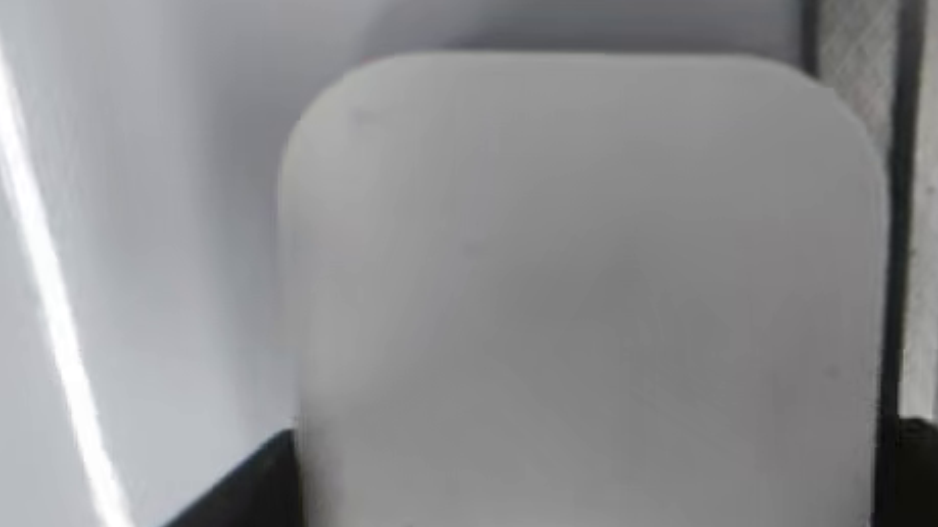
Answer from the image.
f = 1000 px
how far should the hand go to the side and up or down to be in front of the eraser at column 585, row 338
A) 0.1 in left and 1.0 in down B) 0.1 in left and 1.0 in up
B

